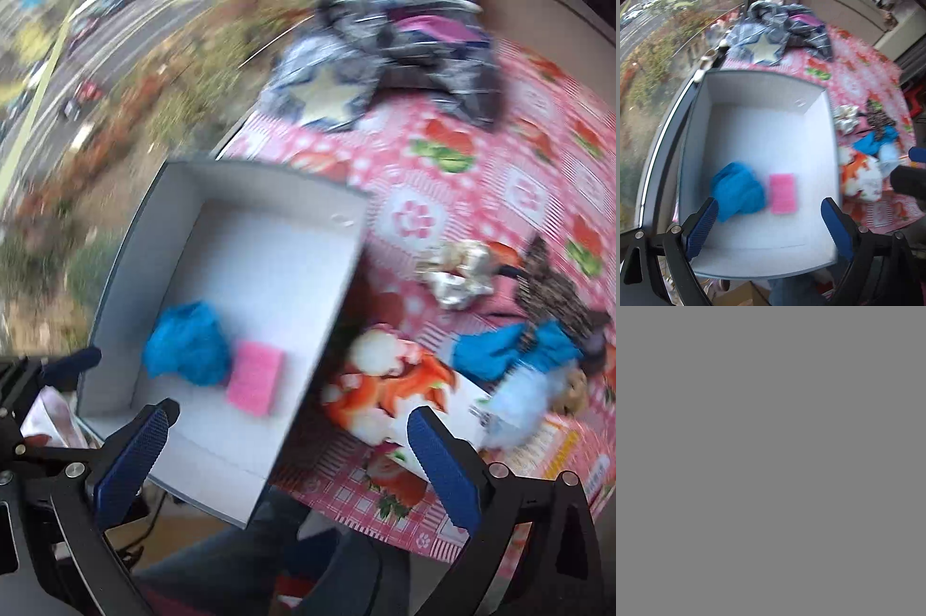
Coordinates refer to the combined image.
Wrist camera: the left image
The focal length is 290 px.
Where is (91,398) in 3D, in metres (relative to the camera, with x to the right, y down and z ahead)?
(-0.220, 0.090, 0.227)

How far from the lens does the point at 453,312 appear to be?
279mm

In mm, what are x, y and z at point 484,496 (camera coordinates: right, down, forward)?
(50, 50, 56)

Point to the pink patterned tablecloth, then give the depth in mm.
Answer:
(497, 189), 286 mm

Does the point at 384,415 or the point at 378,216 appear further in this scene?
the point at 378,216

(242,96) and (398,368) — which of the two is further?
(242,96)

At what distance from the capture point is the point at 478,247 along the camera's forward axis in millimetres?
225

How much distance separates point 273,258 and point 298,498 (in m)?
0.262

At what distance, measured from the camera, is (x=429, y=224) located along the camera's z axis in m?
0.294

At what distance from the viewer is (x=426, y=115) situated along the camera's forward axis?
309 millimetres

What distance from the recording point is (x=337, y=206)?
244mm

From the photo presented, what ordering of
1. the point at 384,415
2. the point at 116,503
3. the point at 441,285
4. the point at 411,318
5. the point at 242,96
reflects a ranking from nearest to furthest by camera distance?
the point at 116,503 < the point at 384,415 < the point at 441,285 < the point at 411,318 < the point at 242,96

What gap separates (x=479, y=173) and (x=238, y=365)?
0.363 metres

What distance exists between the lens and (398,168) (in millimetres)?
306

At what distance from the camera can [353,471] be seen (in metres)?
0.271

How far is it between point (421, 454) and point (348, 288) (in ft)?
0.715

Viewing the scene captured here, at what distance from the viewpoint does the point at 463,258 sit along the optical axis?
249mm

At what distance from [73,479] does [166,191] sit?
0.274 meters
